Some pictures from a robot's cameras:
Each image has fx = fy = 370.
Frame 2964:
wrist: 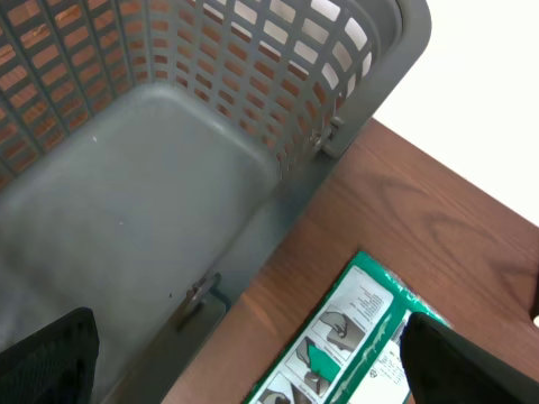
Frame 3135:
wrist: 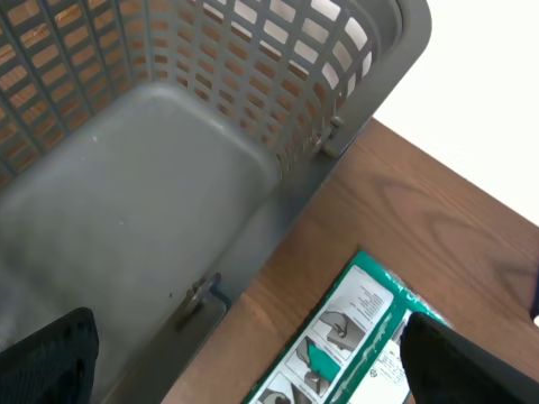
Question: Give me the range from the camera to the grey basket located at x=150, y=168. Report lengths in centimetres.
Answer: I'd say 45.2 cm.

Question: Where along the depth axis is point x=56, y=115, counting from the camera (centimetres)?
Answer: 38.9 cm from the camera.

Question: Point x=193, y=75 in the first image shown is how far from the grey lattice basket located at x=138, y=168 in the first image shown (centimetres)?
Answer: Approximately 13.7 cm.

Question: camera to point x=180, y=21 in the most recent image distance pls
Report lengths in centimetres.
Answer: Point x=180, y=21 in the most recent image sits about 39.2 cm away.

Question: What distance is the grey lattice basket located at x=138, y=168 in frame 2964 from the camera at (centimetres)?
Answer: That's 44.9 cm.

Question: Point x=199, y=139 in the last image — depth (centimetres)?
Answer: That's 48.3 cm.

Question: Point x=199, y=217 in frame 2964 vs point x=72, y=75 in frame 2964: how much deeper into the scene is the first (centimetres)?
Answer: by 7.0 cm

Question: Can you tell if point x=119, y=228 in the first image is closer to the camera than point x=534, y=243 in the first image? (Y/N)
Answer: Y

